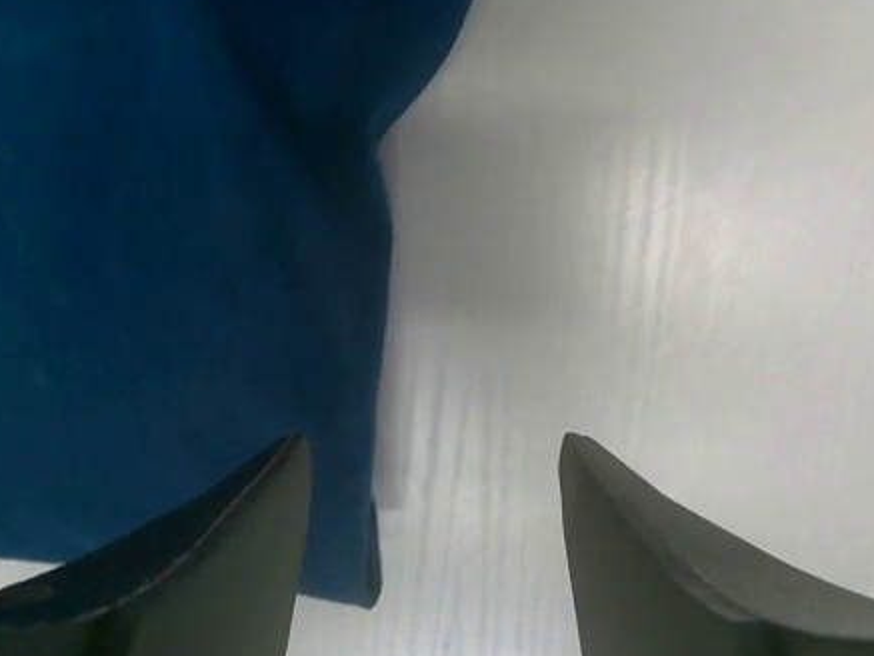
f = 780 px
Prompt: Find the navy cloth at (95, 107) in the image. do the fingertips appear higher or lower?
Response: In the image, the fingertips appear lower than the navy cloth at (95, 107).

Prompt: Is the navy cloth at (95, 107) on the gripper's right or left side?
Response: The answer is left.

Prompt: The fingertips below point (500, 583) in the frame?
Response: No.

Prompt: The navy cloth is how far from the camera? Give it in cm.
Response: Close to 18.5 centimetres.

